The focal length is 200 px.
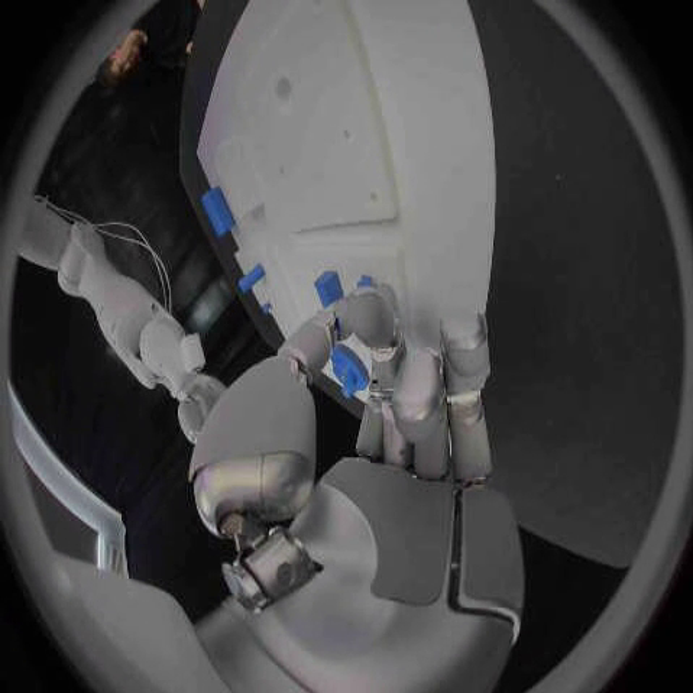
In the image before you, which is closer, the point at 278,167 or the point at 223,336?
the point at 278,167

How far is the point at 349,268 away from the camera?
5.62 inches

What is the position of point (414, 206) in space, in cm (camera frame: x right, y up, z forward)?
(3.6, 6.1, 9.2)

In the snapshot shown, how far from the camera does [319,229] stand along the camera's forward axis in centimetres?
15.2

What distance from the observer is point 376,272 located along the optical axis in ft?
0.420

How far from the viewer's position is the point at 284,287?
0.829 feet

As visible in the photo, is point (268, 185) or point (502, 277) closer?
point (502, 277)

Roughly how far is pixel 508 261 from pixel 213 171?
1.187 ft

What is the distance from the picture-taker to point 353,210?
0.110 metres

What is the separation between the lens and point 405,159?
0.080 metres

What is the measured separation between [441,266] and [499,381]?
8.2 centimetres

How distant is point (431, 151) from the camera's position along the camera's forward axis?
0.229 feet

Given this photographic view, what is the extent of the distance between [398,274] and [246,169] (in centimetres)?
18.3

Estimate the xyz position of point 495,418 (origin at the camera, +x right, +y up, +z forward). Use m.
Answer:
(0.129, -0.050, 0.137)

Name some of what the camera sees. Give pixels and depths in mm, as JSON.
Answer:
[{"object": "board", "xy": [334, 130], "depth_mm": 83}]

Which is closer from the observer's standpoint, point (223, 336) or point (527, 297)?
point (527, 297)

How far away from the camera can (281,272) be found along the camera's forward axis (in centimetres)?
23.9

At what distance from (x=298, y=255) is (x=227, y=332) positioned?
1370mm
